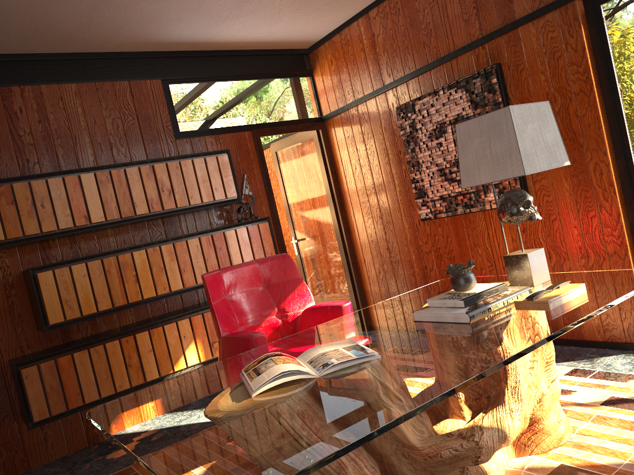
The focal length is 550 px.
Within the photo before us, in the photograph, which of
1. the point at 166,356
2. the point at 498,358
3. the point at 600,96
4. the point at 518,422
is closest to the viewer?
the point at 498,358

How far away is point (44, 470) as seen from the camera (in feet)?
10.8

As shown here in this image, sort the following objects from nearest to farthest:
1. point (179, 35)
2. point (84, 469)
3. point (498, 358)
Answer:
point (498, 358)
point (84, 469)
point (179, 35)

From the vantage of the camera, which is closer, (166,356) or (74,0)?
(74,0)

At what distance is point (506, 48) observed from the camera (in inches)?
130

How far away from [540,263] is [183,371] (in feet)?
7.91

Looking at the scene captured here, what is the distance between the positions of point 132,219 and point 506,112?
8.02ft

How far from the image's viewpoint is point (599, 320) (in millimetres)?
3180

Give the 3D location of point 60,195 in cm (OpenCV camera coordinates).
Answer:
(-155, -25, 332)

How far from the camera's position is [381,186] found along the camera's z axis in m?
4.44

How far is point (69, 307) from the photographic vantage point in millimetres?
3289

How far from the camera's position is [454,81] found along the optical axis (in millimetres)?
3588

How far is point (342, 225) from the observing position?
4.87m

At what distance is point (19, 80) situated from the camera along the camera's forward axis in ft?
11.6

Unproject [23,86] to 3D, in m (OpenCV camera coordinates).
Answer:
(-1.90, -0.98, 3.56)

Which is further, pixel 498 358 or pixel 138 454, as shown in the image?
pixel 498 358

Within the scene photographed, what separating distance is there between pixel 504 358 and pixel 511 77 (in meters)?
2.35

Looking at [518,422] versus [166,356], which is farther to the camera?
[166,356]

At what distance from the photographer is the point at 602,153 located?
2967 mm

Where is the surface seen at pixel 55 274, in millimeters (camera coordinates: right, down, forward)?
(-1556, 219, 3267)

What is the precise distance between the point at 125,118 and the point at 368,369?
118 inches

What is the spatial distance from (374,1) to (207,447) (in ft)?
11.9

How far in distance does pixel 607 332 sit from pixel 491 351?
2002 mm
